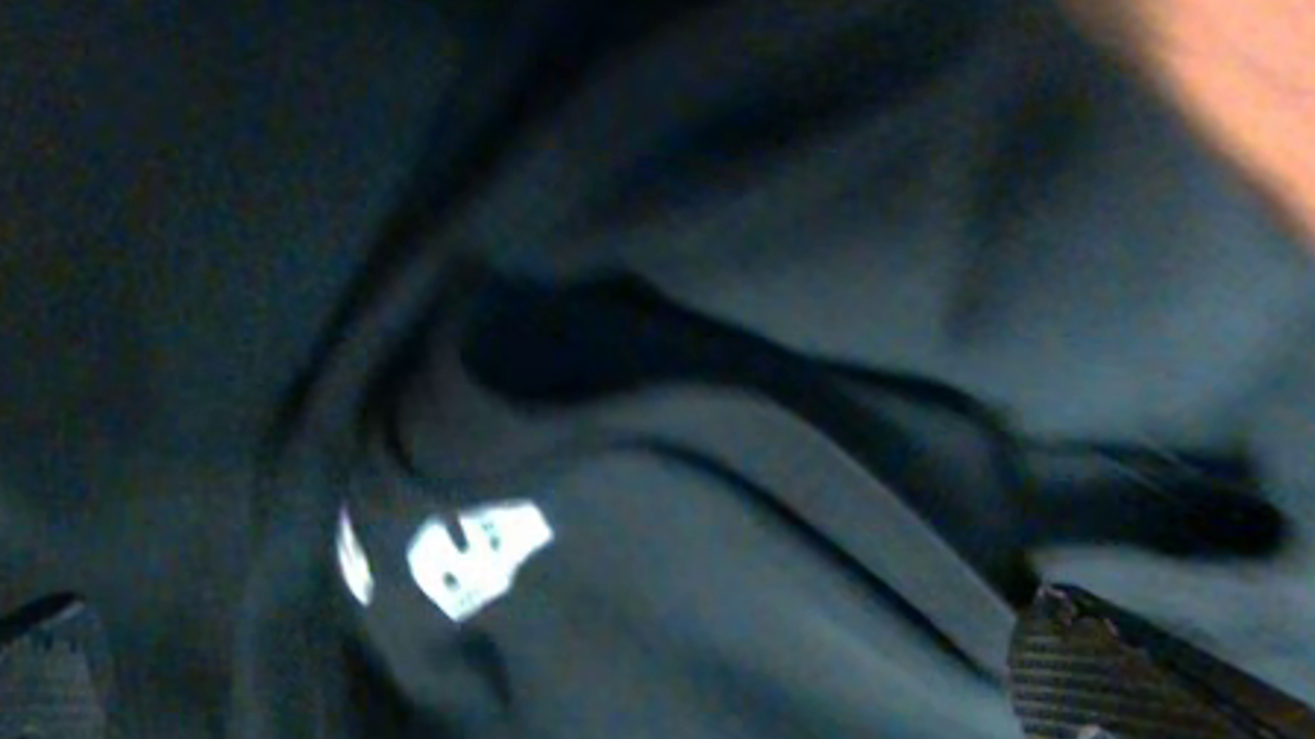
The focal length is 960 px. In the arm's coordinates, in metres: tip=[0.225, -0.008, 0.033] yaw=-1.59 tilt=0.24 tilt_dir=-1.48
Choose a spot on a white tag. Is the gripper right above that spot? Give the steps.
White tag: at (453, 564)
Going straight down, the gripper lands at: (480, 411)
Gap right in the picture ≈ -0.004 m
Gap up in the picture ≈ -0.026 m
Picture right, in the arm's axes = (cos(yaw), sin(yaw)) = (cos(-1.59), sin(-1.59)) = (-0.019, -1.000)
Picture up, in the arm's axes = (-sin(yaw), cos(yaw)) = (1.000, -0.019)
Move = gap right × picture right + gap up × picture up = -0.004 × (-0.019, -1.000) + (-0.026) × (1.000, -0.019) = (-0.026, 0.004) m
Goal = tip + move = (0.225, -0.008) + (-0.026, 0.004) = (0.199, -0.004) m
Length of the move = √((-0.026)² + 0.004²) = 0.026 m
Lined up (within 0.02 m)? 0.026 ≥ 0.02, so no
